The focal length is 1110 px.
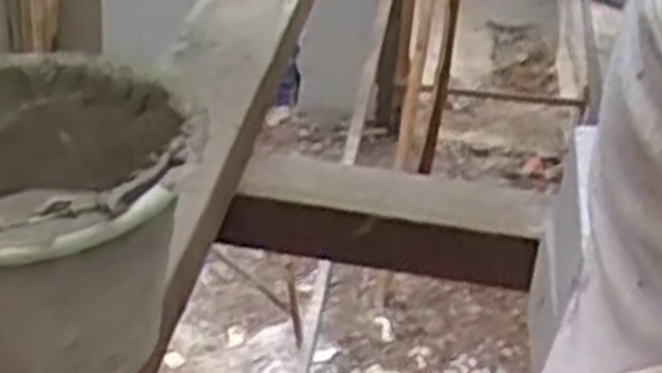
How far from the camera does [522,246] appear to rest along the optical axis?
1.305 meters

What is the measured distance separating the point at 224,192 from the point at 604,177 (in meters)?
1.025

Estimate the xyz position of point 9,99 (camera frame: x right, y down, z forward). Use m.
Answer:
(-0.277, -0.075, 0.952)

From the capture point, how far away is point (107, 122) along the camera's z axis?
0.943 metres

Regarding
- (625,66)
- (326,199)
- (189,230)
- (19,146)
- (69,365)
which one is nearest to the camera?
(625,66)

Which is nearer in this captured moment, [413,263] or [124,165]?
[124,165]

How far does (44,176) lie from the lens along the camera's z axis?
95.8 cm

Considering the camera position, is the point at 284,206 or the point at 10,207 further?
the point at 284,206

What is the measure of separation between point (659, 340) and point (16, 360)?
1.930 feet

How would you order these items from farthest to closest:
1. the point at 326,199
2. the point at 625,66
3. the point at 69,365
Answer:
the point at 326,199, the point at 69,365, the point at 625,66

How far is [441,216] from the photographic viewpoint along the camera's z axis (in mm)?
1306

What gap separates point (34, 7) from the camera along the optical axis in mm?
2415

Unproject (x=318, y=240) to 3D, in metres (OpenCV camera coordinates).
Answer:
(-0.014, 0.061, 1.261)

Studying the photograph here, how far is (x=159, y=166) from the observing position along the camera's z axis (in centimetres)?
79.0

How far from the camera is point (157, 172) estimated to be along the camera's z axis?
786mm

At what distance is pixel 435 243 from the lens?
1287mm

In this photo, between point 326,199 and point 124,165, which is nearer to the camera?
point 124,165

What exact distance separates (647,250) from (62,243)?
0.488 meters

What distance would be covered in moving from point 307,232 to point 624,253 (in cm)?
93.4

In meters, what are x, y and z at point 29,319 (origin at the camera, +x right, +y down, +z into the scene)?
(-0.212, 0.093, 0.779)

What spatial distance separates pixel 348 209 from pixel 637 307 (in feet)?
3.172

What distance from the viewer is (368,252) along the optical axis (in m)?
1.282

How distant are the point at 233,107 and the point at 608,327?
101.8cm
